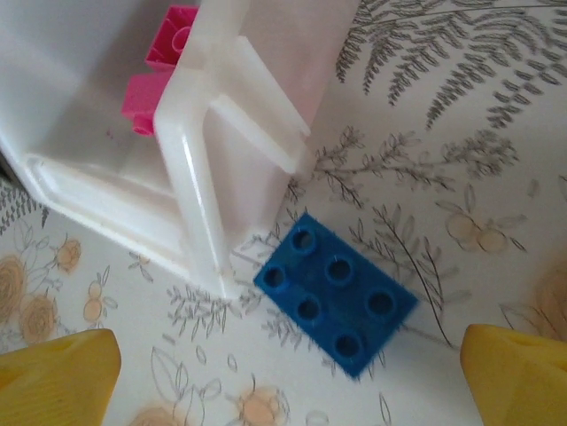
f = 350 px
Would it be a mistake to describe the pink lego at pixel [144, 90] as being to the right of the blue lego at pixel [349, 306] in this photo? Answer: Yes.
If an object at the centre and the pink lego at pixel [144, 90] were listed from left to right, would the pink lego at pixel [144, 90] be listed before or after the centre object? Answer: Before.
